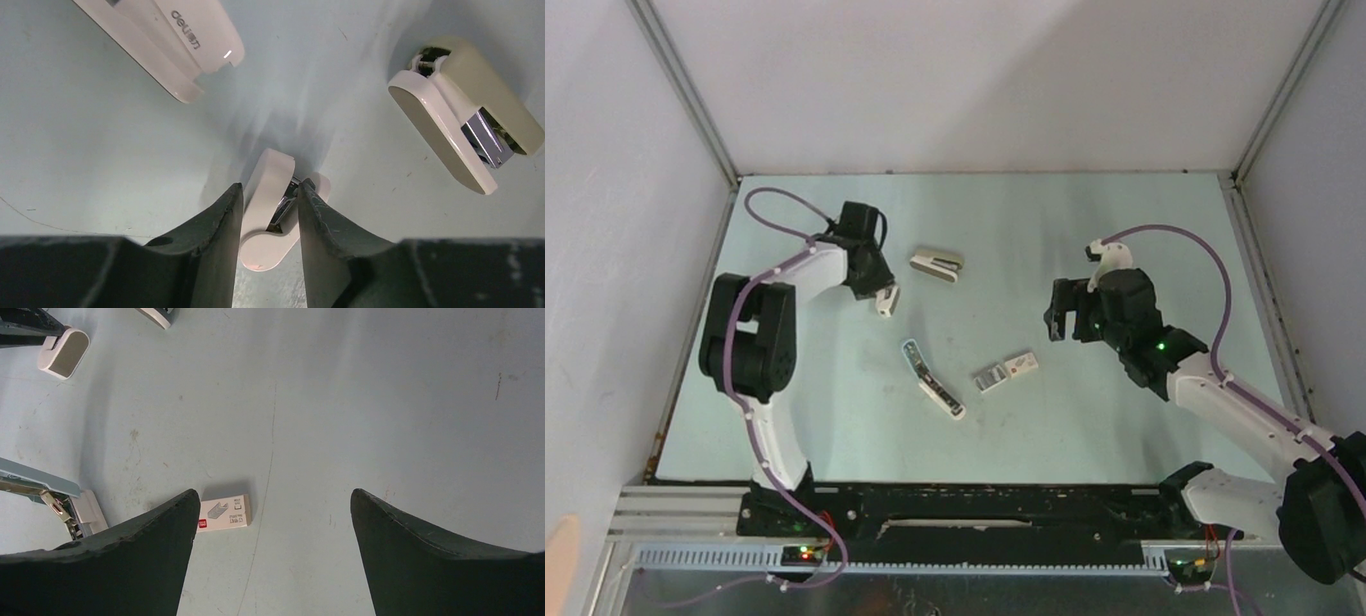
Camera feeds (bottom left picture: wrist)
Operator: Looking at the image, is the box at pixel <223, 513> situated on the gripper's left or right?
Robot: Left
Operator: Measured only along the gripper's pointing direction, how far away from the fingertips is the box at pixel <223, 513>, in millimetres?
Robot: 52 millimetres
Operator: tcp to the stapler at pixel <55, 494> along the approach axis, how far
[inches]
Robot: 3.0 inches
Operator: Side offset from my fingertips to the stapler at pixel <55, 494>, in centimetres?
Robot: 23.0 centimetres to the left
